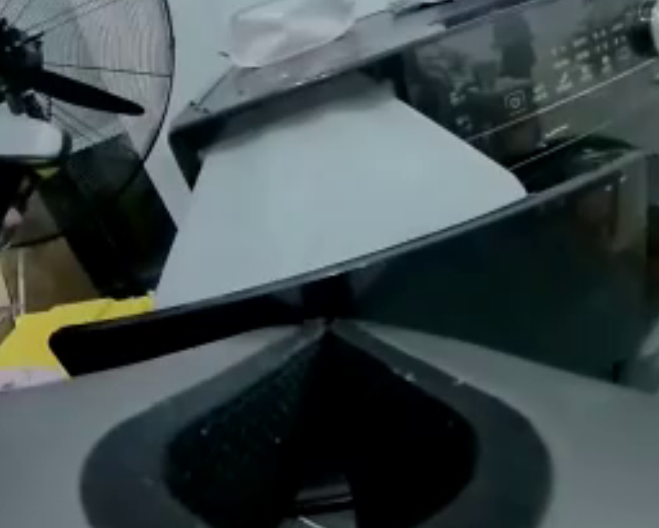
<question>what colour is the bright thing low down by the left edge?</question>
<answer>yellow</answer>
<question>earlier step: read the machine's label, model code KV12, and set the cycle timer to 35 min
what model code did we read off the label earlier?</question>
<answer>KV12</answer>
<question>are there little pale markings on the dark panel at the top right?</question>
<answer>yes, there are</answer>
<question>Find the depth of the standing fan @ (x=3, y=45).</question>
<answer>Around 54.4 centimetres.</answer>
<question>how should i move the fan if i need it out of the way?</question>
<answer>make sure it's switched off and keep clear of the blades while you move it.</answer>
